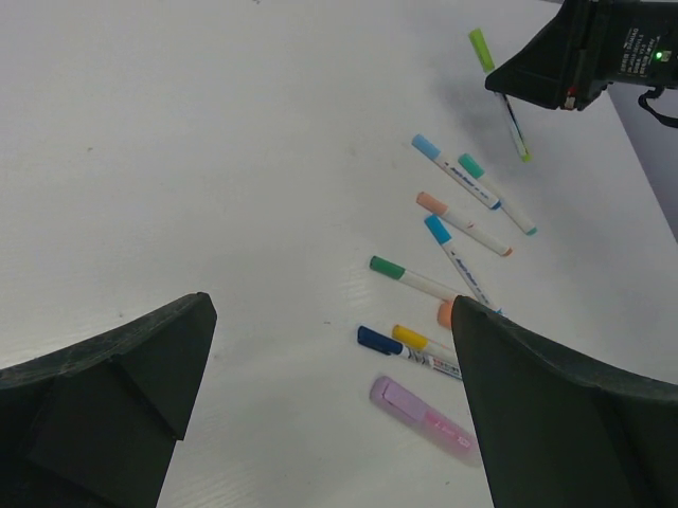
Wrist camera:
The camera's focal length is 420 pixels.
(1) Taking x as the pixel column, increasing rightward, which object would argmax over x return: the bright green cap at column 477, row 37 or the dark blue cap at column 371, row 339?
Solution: The bright green cap
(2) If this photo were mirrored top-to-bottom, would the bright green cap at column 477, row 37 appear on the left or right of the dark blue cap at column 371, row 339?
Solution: Right
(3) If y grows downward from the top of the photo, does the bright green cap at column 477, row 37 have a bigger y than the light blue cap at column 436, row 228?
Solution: No
